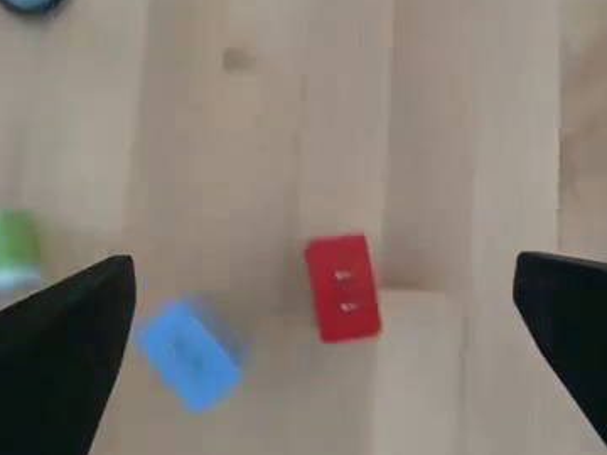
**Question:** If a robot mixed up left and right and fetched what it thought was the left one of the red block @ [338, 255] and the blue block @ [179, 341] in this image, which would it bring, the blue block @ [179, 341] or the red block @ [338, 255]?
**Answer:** the red block

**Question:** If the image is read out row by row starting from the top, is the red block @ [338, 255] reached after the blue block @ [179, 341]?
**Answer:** no

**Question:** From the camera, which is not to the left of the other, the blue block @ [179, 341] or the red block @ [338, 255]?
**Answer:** the red block

